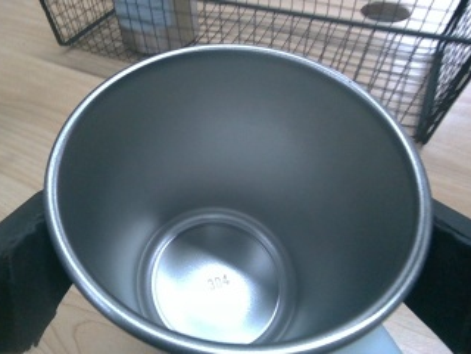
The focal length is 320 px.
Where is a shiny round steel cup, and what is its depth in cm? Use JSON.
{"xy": [239, 213], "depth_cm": 12.5}
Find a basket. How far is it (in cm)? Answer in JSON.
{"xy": [427, 55], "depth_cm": 29.8}
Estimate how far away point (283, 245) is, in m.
0.11
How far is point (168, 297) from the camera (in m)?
0.11
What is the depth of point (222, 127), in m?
0.10
